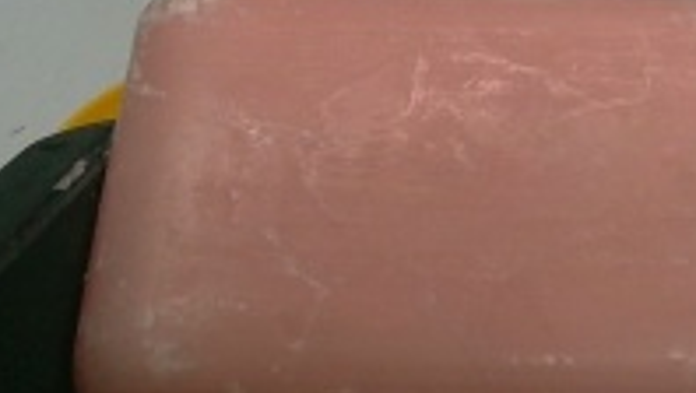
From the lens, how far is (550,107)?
7.9 cm

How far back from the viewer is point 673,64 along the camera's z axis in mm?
81

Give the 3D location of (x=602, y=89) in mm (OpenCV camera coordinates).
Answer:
(27, -11, 79)

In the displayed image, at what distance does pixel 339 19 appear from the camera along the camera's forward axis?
0.083 m

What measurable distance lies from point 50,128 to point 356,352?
0.662 feet

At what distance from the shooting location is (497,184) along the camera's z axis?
0.247 ft

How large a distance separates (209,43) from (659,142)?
0.158 ft

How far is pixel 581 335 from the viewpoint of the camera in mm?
70

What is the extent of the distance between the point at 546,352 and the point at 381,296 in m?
0.016

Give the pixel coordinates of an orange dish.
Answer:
(93, 110)

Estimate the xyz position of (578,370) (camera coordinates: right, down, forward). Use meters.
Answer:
(0.020, 0.015, 0.069)

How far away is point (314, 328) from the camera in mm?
70

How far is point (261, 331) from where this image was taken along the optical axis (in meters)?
0.070

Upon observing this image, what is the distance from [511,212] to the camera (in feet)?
0.244

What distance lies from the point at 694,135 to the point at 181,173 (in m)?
0.052
